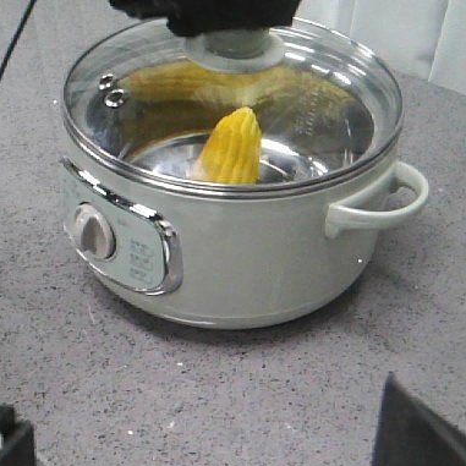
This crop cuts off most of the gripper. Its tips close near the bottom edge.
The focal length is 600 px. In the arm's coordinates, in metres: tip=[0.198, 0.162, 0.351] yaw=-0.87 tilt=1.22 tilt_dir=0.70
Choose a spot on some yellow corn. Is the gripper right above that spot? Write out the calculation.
Yellow corn: pixel (230, 155)
Where the gripper would land: below the image
Offset right in the image ~ 0.025 m
Offset up in the image ~ 0.338 m
Image right, in the arm's axes = (cos(yaw), sin(yaw)) = (cos(-0.87), sin(-0.87)) = (0.645, -0.764)
Image up, in the arm's axes = (-sin(yaw), cos(yaw)) = (0.764, 0.645)
Move = offset right * image right + offset up * image up = 0.025 * (0.645, -0.764) + 0.338 * (0.764, 0.645) = (0.274, 0.199) m
Goal = tip + move = (0.198, 0.162) + (0.274, 0.199) = (0.472, 0.361) m
Length of the move = sqrt(0.274**2 + 0.199**2) = 0.339 m
Lined up (within 0.02 m)? 0.339 >= 0.02, so no
